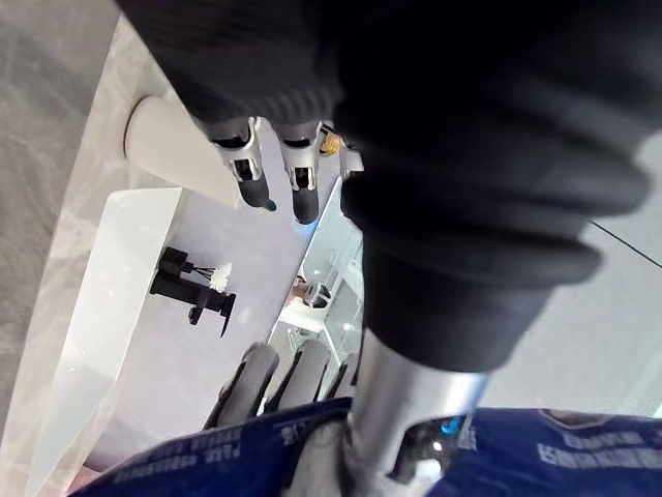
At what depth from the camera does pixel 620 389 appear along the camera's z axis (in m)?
0.816

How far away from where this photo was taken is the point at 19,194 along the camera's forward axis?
22.0 centimetres

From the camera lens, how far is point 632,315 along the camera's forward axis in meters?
0.763

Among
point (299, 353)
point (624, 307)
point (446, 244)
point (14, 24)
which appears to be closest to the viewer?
point (446, 244)

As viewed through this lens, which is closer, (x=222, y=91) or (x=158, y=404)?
(x=222, y=91)

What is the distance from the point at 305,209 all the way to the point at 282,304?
633mm

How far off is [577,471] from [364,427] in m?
0.062

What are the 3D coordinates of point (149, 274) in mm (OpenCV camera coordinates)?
(-368, 30, 605)

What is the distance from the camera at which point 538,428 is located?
0.304 feet

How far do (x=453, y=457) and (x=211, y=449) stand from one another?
0.197ft

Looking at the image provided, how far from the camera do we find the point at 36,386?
11.35 inches

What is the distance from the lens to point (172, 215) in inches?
23.24

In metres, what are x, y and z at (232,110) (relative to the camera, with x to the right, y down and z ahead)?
(-0.035, -0.047, 0.100)

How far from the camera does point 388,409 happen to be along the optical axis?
0.230ft

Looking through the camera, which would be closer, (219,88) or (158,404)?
(219,88)

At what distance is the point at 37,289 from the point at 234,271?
1.653ft

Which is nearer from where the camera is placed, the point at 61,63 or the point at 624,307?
the point at 61,63

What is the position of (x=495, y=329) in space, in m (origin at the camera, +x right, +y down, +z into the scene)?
(0.030, 0.014, 0.061)

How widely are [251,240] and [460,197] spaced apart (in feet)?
2.349

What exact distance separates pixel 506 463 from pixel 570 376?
3.032ft

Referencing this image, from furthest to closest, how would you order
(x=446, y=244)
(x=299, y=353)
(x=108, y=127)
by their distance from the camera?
(x=108, y=127) > (x=299, y=353) > (x=446, y=244)

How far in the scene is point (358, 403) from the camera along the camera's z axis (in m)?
0.072

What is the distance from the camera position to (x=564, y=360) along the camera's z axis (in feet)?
2.578
